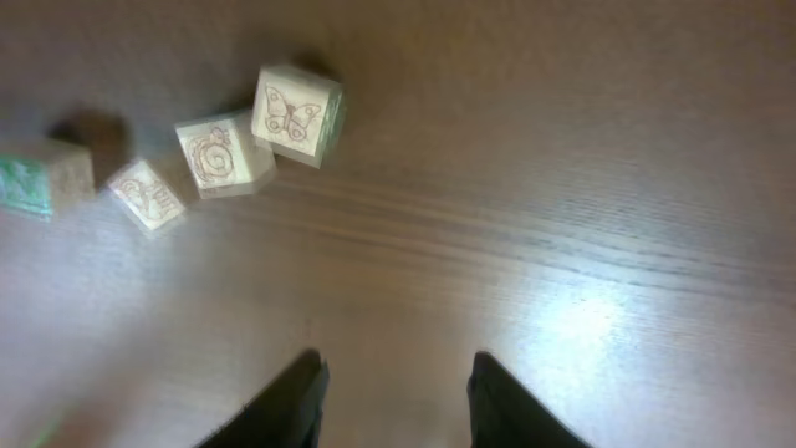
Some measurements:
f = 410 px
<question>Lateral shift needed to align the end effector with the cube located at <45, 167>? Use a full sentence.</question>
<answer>Centering the tool tip on the cube located at <45, 167> calls for a sideways translation of 17.6 cm left.</answer>
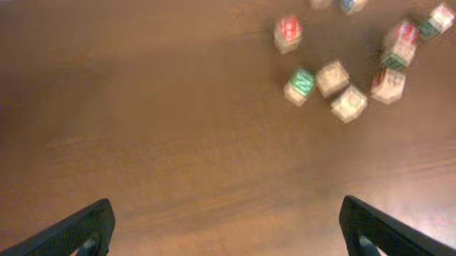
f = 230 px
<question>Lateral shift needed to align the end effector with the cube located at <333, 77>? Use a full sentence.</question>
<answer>Centering the tool tip on the cube located at <333, 77> calls for a sideways translation of 15.2 cm right.</answer>
